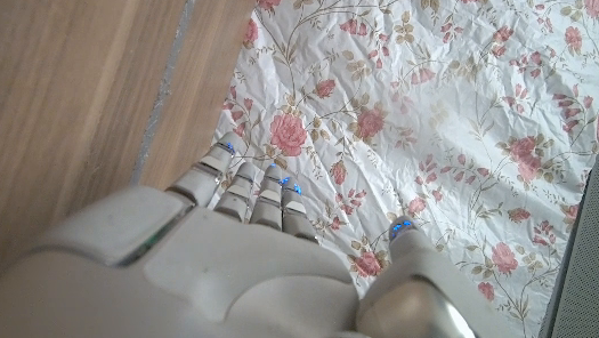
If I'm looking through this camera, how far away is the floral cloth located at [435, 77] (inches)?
Depth: 21.8 inches.
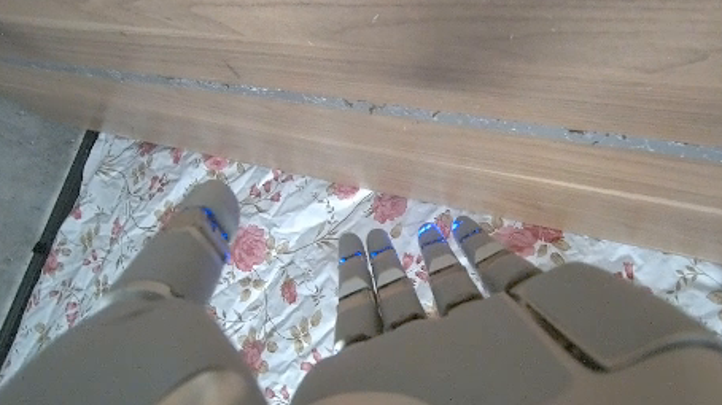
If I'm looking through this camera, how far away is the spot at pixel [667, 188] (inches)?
Depth: 11.2 inches.
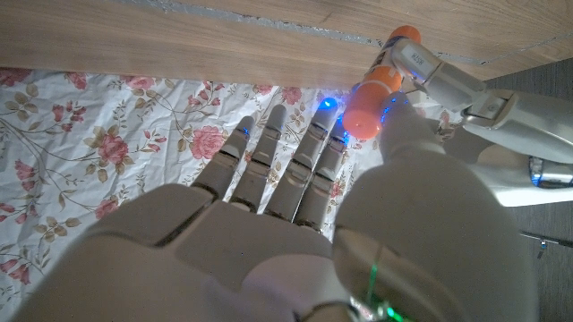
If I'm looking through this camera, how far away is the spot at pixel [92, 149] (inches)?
Depth: 16.9 inches.
